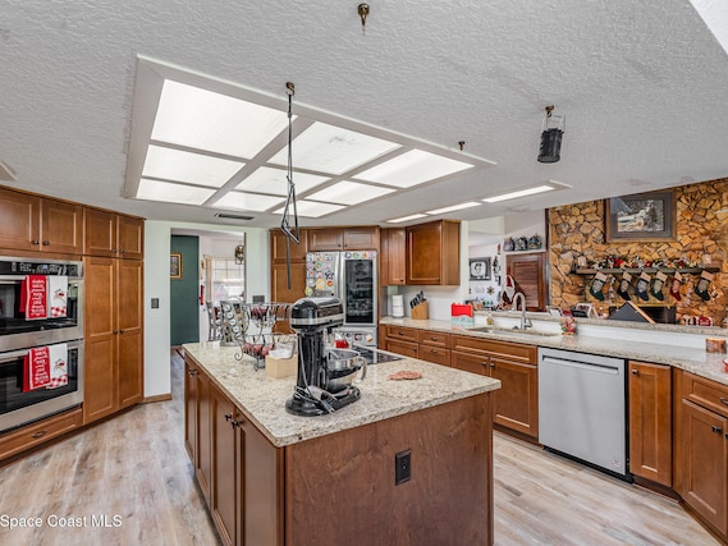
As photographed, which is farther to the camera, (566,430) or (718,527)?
(566,430)

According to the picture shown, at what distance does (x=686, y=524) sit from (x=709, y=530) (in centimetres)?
9

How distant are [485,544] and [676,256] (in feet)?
19.3

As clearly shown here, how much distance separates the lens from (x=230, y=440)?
170 centimetres

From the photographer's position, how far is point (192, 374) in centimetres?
247

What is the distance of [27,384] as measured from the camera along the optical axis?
278 cm

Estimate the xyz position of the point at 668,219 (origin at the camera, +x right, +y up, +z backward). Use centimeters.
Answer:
(456, 80, -586)

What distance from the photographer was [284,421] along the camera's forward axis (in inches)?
51.4

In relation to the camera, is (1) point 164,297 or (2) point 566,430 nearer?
(2) point 566,430

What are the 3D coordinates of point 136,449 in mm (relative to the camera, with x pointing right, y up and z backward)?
(-1801, -1395, -3007)

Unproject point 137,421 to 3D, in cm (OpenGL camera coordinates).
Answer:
(-216, -141, -362)

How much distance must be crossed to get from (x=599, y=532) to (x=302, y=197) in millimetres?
2816

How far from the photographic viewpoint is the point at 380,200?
10.6 feet

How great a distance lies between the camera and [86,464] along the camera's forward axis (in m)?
2.75

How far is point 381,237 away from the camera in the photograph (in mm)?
4853

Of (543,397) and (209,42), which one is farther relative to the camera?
(543,397)

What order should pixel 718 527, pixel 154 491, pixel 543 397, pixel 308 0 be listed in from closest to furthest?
1. pixel 308 0
2. pixel 718 527
3. pixel 154 491
4. pixel 543 397

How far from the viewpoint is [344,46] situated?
3.62 ft

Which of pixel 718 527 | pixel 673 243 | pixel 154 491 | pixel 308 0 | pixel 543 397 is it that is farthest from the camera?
pixel 673 243

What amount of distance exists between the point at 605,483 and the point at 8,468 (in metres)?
4.10

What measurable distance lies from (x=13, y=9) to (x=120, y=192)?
6.96 feet

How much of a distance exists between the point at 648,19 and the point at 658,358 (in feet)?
6.82

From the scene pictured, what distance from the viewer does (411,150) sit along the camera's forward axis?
6.62 ft
